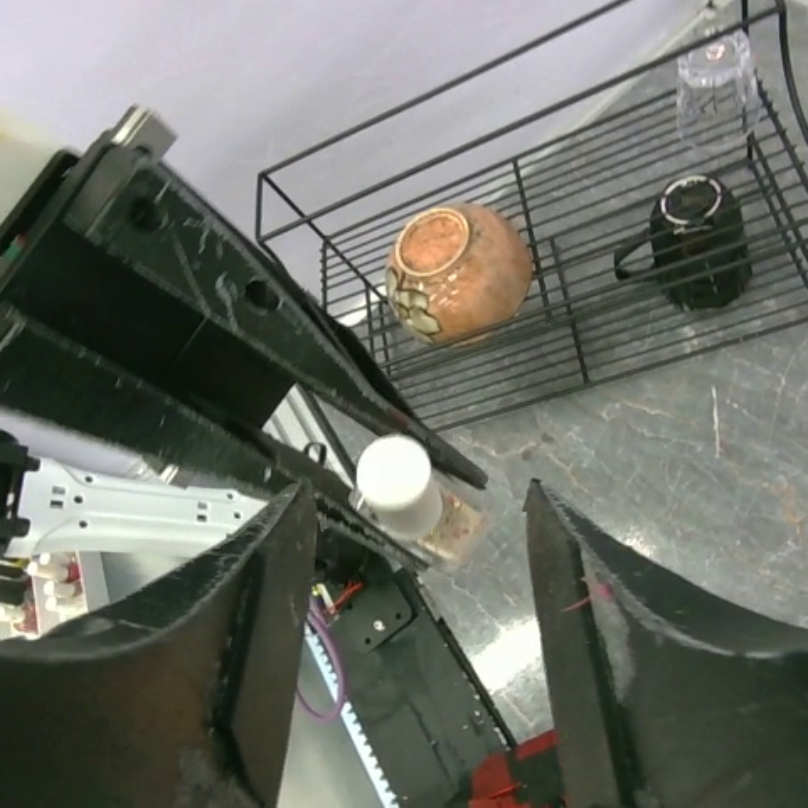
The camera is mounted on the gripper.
(1) Determine the physical width of the white cap at x=393, y=463.
Solution: Approximately 16 mm.
(2) Please report the distance between the lens and the white cap at x=393, y=463.
Solution: Approximately 138 mm.
